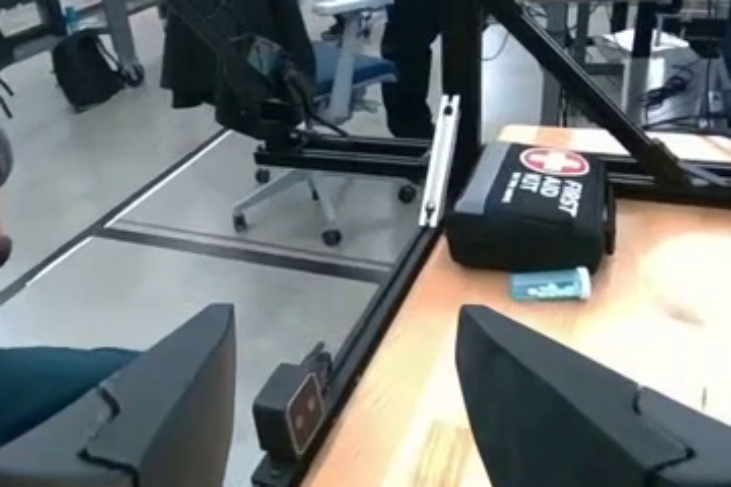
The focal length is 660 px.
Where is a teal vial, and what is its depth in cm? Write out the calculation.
Position in the image: (551, 285)
Opposite edges: (510, 287), (589, 283)
Size in the image = sqrt((589 - 510)**2 + (287 - 283)**2) = 79 px
Real size ~ 6.5 cm
Depth = focal length * real size / size in the image = 660 * 6.5 / 79 = 54.3 cm
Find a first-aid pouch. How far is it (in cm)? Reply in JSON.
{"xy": [530, 187], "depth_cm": 61.6}
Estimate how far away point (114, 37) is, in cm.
419.6
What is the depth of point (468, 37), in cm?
70.0
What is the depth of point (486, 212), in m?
0.59
